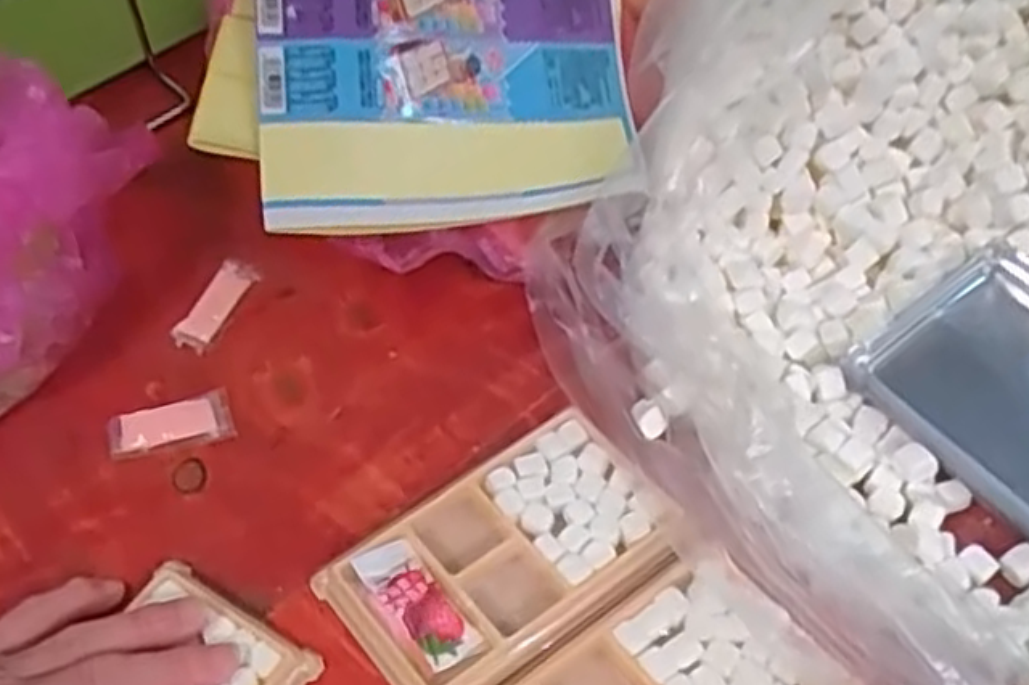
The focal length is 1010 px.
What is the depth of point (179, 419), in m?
0.459
